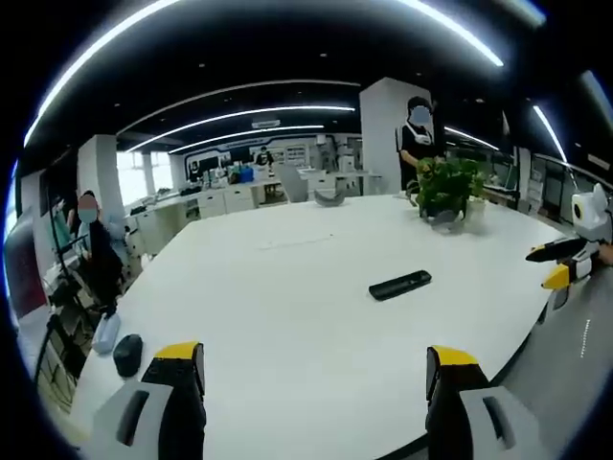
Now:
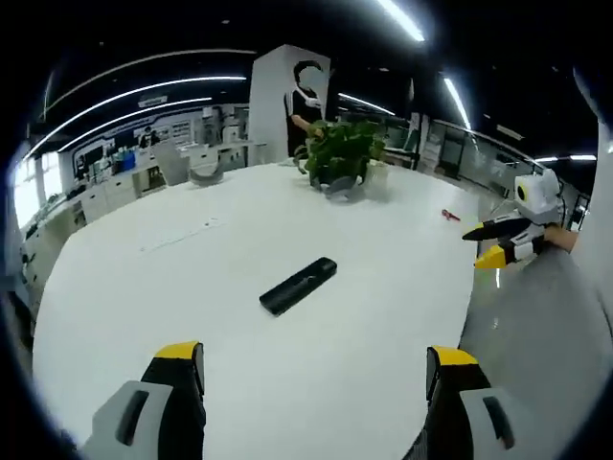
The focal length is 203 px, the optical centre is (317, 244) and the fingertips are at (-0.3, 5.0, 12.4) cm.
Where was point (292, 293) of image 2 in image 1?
[395, 289]
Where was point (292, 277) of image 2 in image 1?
[396, 279]
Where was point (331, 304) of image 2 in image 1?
[422, 302]
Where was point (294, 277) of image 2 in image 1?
[398, 279]
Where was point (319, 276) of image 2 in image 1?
[418, 282]
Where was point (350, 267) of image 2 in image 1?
[443, 282]
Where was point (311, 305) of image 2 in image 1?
[408, 301]
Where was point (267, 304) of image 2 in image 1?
[374, 292]
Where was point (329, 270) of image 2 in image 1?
[425, 280]
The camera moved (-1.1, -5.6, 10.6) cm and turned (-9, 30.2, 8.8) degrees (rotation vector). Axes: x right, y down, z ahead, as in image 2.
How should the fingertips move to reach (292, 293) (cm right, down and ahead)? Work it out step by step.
Match in image 1: (395, 289)
Lens distortion: small
Corrected for the turn = (395, 289) rotated by (9, -30.2, -8.8) degrees = (287, 251)
Shift in y = 251 - 293 = -42 px
Pixels from centre = 251 - 244 = 7 px
Depth = (focal length * move down - pixels from centre * move ahead) / shift = (203 * (-5.6) - 7 * 10.6) / (-42) = (-1136.8 - 74.2) / (-42) = -1211 / (-42) = 28.8 cm
Right of the camera ≈ -3.6 cm
Down from the camera ≈ 7.2 cm
From the fingertips = (right, down, depth) - fingertips = (-3.6, 7.2, 28.8) - (-0.3, 5.0, 12.4) = (-3.3, 2.2, 16.4) cm
Between the fingers? no
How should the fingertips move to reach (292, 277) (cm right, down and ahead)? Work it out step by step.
Match in image 1: (396, 279)
Lens distortion: small
Corrected for the turn = (396, 279) rotated by (9, -30.2, -8.8) degrees = (287, 242)
Shift in y = 242 - 277 = -35 px
Pixels from centre = 242 - 244 = -2 px
Depth = (focal length * move down - pixels from centre * move ahead) / shift = (203 * (-5.6) - (-2) * 10.6) / (-35) = (-1136.8 - (-21.2)) / (-35) = -1115.6 / (-35) = 31.9 cm
Right of the camera = (x - centre x) * depth / focal length = (292 - 317) * 31.9 / 203 = -3.9 cm
Down from the camera = (y - centre y) * depth / focal length = (277 - 244) * 31.9 / 203 = 5.2 cm
From the fingertips = (right, down, depth) - fingertips = (-3.9, 5.2, 31.9) - (-0.3, 5.0, 12.4) = (-3.6, 0.2, 19.5) cm
Between the fingers? no
